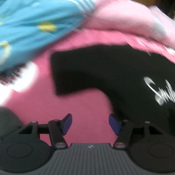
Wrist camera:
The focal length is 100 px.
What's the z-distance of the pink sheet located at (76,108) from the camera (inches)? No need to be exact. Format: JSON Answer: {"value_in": 8}
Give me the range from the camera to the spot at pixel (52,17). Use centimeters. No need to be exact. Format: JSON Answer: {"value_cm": 26}
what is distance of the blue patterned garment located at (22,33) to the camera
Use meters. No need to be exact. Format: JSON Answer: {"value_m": 0.21}
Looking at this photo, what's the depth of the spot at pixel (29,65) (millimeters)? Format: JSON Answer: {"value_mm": 254}
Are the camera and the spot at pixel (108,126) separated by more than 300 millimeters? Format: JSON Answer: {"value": false}
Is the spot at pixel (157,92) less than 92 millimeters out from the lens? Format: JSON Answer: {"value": false}
